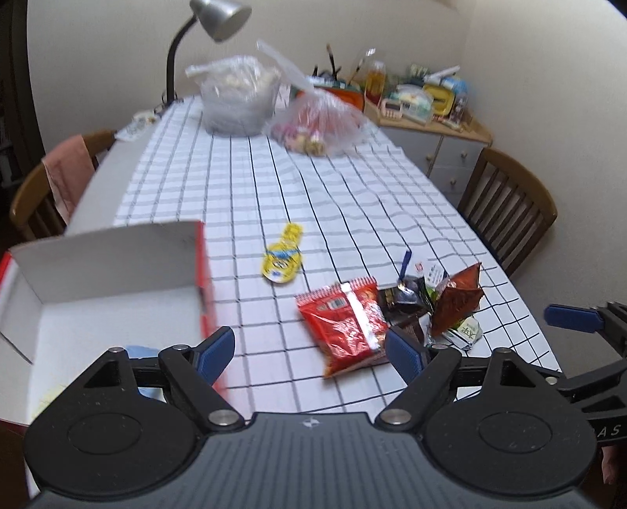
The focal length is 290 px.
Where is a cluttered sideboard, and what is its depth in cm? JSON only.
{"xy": [426, 114], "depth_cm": 89.6}
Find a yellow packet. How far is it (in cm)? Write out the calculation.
Location: (283, 260)
Endpoints: (266, 248), (301, 257)
Apparent span = √((301 − 266)² + (257 − 248)²) = 36 px
Real span ≈ 5.1 cm
Distance = focal length × real span / apparent span = 290 × 5.1 / 36 = 41.1 cm
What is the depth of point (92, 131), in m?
0.803
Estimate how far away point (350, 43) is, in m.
0.875
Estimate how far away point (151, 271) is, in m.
0.320
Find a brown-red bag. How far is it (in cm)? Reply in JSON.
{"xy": [456, 299], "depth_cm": 32.3}
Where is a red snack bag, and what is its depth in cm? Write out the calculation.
Location: (345, 317)
Endpoints: (312, 336), (383, 316)
Apparent span = √((383 − 312)² + (336 − 316)²) = 74 px
Real span ≈ 8.1 cm
Distance = focal length × real span / apparent span = 290 × 8.1 / 74 = 31.7 cm
